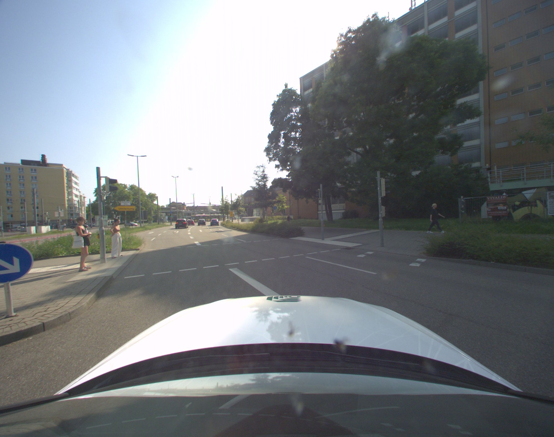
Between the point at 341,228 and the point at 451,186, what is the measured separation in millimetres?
12172

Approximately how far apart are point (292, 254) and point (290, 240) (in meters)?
5.44

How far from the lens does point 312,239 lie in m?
13.8

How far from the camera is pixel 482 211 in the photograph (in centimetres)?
1465

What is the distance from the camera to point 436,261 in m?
6.68

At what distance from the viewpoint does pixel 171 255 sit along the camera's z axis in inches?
363

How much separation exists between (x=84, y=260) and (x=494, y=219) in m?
20.7

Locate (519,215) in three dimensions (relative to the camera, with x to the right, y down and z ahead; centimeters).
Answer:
(1435, -11, 1245)

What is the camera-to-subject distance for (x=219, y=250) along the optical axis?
1027cm

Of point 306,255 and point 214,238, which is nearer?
point 306,255

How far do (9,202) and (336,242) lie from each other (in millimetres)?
114217

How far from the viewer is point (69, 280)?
5441mm

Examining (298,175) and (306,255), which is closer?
(306,255)

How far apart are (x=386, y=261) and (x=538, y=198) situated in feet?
41.4

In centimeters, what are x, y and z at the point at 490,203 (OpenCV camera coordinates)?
(1279, -83, 1267)

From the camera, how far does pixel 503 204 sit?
40.1 feet

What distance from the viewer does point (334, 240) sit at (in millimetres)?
12591

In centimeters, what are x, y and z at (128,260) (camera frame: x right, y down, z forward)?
(-603, 168, 822)

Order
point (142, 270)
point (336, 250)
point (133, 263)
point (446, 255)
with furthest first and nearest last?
point (336, 250), point (133, 263), point (446, 255), point (142, 270)

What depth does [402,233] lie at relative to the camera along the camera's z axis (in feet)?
42.3

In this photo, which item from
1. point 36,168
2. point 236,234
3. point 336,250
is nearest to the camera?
point 336,250

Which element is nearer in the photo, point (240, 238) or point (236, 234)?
point (240, 238)

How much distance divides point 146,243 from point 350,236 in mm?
13871
